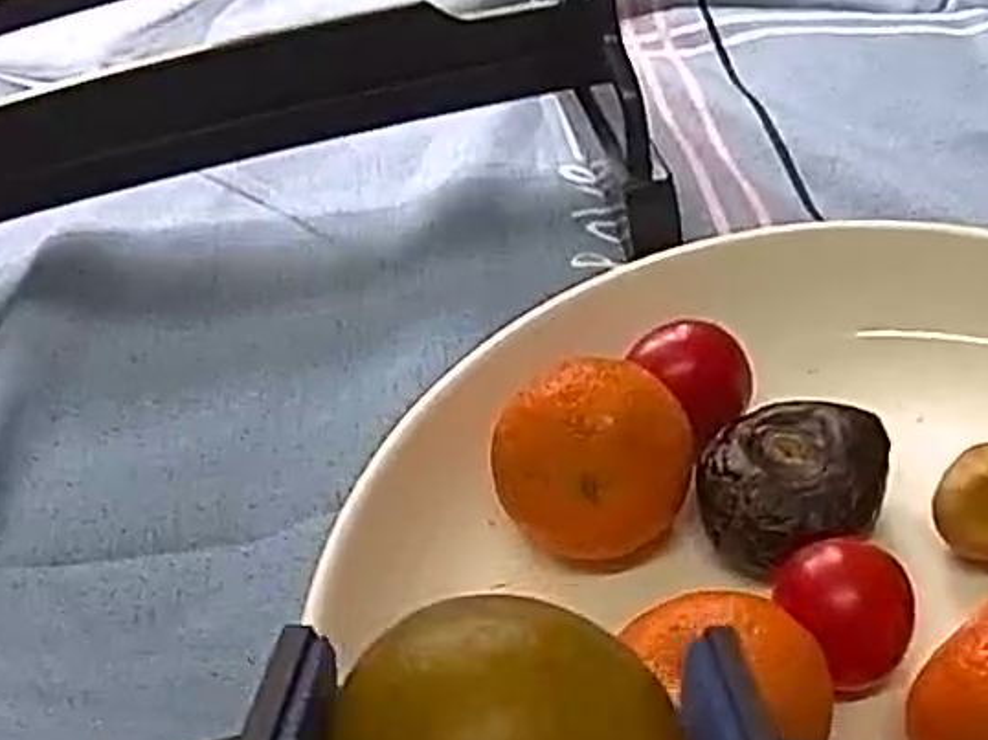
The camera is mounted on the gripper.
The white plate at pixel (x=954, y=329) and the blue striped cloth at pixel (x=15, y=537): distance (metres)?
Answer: roughly 0.261m
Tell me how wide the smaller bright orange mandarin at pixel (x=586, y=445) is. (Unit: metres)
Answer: roughly 0.043m
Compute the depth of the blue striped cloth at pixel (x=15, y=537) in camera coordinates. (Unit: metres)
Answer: roughly 0.291m
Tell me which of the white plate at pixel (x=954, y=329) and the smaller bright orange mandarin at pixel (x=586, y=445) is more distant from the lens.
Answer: the white plate
